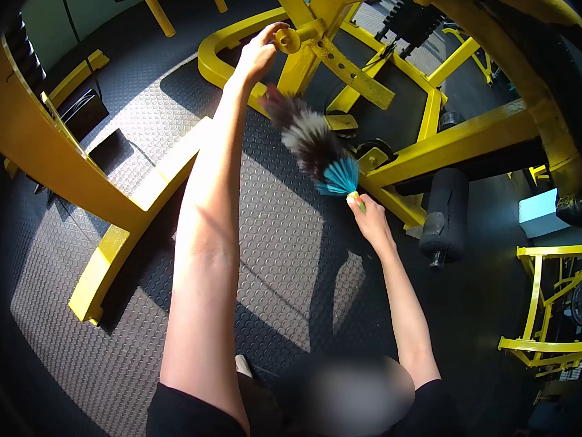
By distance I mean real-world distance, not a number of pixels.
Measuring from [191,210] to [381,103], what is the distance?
15.04 inches

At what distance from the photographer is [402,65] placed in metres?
0.915

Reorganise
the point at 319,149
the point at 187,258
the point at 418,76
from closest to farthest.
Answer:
the point at 187,258 < the point at 319,149 < the point at 418,76

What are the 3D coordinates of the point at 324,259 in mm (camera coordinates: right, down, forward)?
(87, 107, 584)

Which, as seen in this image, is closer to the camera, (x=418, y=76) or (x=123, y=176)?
(x=123, y=176)

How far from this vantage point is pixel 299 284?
0.548 meters

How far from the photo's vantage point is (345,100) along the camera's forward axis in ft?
2.157

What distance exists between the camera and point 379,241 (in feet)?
1.181

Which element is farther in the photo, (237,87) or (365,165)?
(365,165)

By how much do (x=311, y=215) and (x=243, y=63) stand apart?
42.5 centimetres

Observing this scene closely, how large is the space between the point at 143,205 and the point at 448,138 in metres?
0.675

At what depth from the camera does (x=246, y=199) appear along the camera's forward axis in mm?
563

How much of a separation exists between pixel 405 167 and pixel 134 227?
65.6 centimetres

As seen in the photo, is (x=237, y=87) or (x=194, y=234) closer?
(x=194, y=234)

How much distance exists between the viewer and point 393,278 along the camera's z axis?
332 millimetres

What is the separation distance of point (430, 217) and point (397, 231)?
0.358 metres

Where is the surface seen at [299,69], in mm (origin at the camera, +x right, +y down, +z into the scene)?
(16, -330, 419)

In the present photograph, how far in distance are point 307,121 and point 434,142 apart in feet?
0.953

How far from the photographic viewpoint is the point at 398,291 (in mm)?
322

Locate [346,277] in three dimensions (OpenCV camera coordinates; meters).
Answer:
(0.151, 0.161, 0.589)

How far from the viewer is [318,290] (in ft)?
1.832

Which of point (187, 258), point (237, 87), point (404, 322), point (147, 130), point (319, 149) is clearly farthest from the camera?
point (147, 130)

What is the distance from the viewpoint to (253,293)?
513 millimetres
